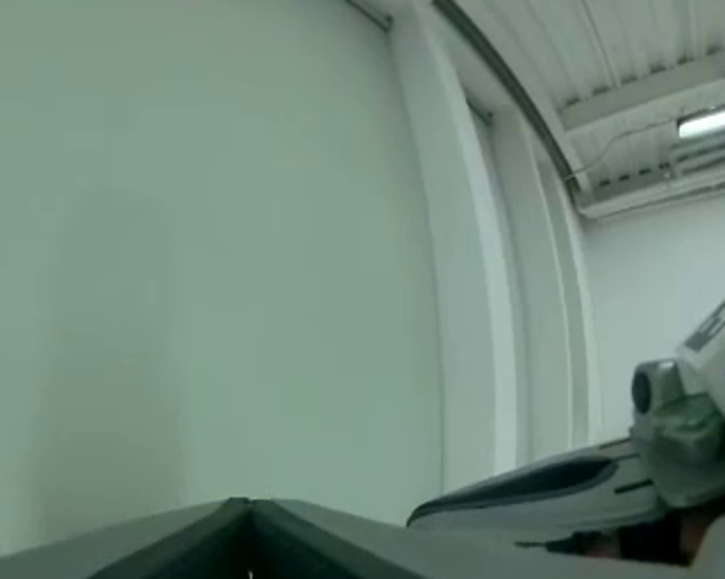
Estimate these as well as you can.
Question: The spot at pixel x=103, y=180 is how far from the camera (metres)? Reply in plain English.
Answer: Roughly 0.434 m from the viewpoint.

Question: How far off is the spot at pixel x=442, y=452 from whoever took this picture (metres)? Reply in plain English.
Answer: The spot at pixel x=442, y=452 sits about 1.047 m away.

Question: the depth at the spot at pixel x=89, y=82 (metres)? Reply in plain English.
Answer: It's roughly 0.438 m from the lens.

Question: how much behind the spot at pixel x=151, y=35 is the spot at pixel x=419, y=348
Use metres. Reply in plain English.
Answer: The spot at pixel x=419, y=348 is 0.476 m farther back.

Question: The spot at pixel x=396, y=289 is how far from the camera (metres)? Reply in plain English.
Answer: Around 0.989 m.

Question: Is the spot at pixel x=271, y=452 out past 1 m from the camera? True or false?
Answer: false

